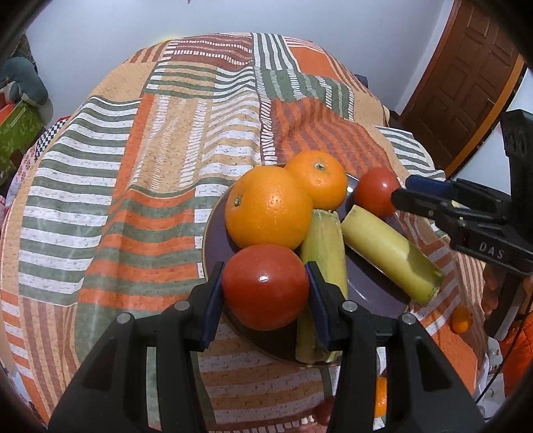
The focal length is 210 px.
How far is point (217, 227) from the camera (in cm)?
15.9
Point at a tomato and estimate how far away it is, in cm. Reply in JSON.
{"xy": [265, 286], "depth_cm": 9.0}
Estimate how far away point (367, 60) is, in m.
1.109
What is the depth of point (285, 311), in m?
0.092
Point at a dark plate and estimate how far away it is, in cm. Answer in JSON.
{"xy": [372, 286], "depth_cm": 15.5}
